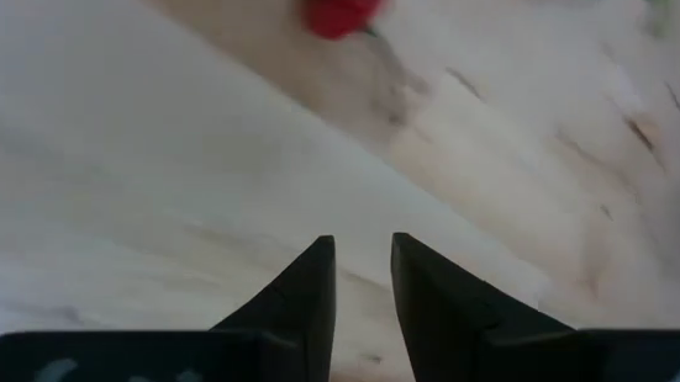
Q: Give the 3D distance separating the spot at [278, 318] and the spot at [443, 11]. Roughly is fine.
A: 0.11 metres.
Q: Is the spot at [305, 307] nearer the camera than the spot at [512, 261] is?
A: Yes.
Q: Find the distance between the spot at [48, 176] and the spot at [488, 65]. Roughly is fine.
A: 0.14 metres.
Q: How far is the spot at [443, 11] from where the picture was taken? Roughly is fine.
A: 0.12 metres.
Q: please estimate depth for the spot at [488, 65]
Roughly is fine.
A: 0.14 metres.
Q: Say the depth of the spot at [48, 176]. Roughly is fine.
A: 0.10 metres.
